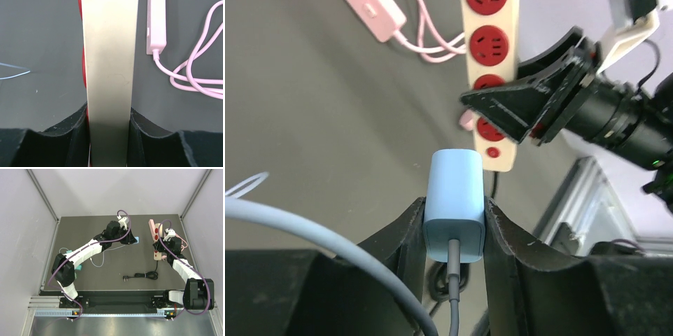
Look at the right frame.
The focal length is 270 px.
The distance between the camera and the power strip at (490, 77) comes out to 0.269m.
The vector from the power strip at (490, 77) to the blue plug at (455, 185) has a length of 0.171m.
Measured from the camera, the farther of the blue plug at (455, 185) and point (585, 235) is point (585, 235).
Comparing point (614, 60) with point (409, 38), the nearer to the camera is point (614, 60).
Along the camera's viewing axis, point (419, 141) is 0.398m out.
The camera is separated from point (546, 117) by 0.258m.
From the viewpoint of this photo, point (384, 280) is 0.063m away.
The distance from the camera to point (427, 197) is 0.135m.
